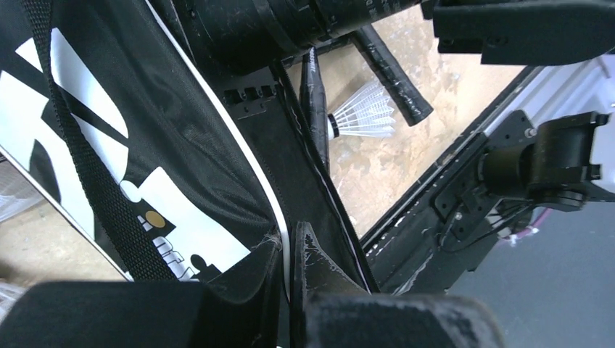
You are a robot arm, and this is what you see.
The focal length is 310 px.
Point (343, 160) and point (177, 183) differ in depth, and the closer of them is point (177, 183).
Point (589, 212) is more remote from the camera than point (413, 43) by 9cm.
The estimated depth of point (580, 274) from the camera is 46cm.
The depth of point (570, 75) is 47cm.
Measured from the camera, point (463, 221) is 39cm away.
